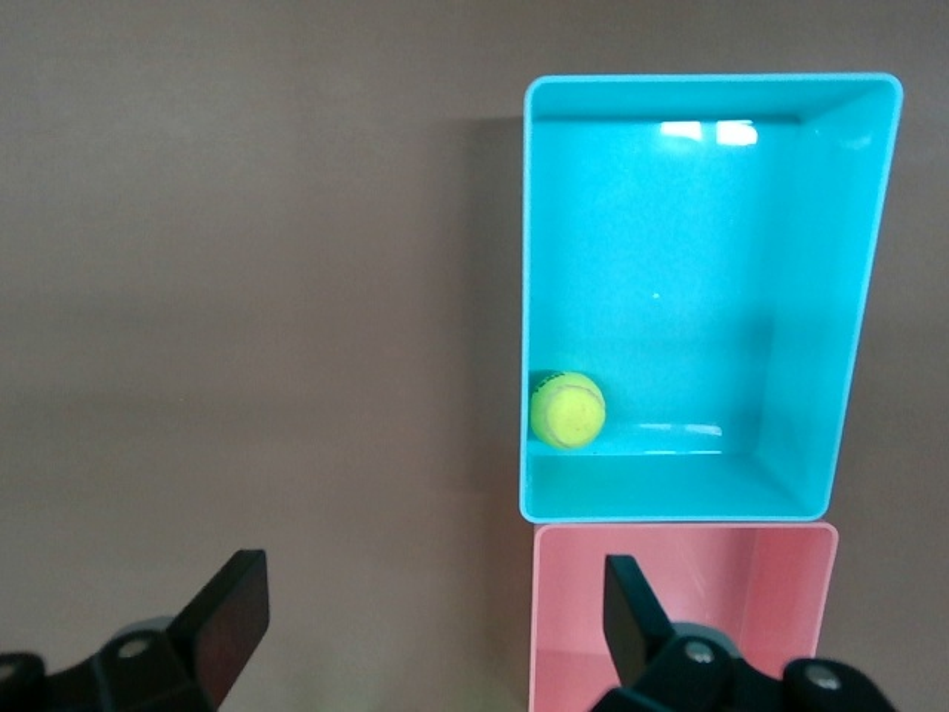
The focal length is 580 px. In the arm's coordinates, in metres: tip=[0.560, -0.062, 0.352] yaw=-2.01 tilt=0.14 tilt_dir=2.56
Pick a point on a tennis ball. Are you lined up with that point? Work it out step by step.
Tennis ball: pixel (568, 407)
Spot straight below the gripper: (469, 325)
Gap right in the picture ≈ 0.083 m
Gap up in the picture ≈ -0.058 m
Picture right, in the arm's axes = (cos(yaw), sin(yaw)) = (cos(-2.01), sin(-2.01)) = (-0.425, -0.905)
Picture up, in the arm's axes = (-sin(yaw), cos(yaw)) = (0.905, -0.425)
Move = gap right × picture right + gap up × picture up = 0.083 × (-0.425, -0.905) + (-0.058) × (0.905, -0.425) = (-0.088, -0.050) m
Target = tip + move = (0.560, -0.062) + (-0.088, -0.050) = (0.472, -0.112) m
Length of the move = √((-0.088)² + (-0.050)²) = 0.101 m
Lined up (within 0.02 m)? 0.101 ≥ 0.02, so no
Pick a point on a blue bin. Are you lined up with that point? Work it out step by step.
Blue bin: pixel (703, 211)
Spot straight below the gripper: (469, 325)
Gap right in the picture ≈ 0.201 m
Gap up in the picture ≈ 0.098 m
Picture right, in the arm's axes = (cos(yaw), sin(yaw)) = (cos(-2.01), sin(-2.01)) = (-0.425, -0.905)
Picture up, in the arm's axes = (-sin(yaw), cos(yaw)) = (0.905, -0.425)
Move = gap right × picture right + gap up × picture up = 0.201 × (-0.425, -0.905) + 0.098 × (0.905, -0.425) = (0.003, -0.224) m
Target = tip + move = (0.560, -0.062) + (0.003, -0.224) = (0.563, -0.286) m
Length of the move = √(0.003² + (-0.224)²) = 0.224 m
Lined up (within 0.02 m)? 0.224 ≥ 0.02, so no
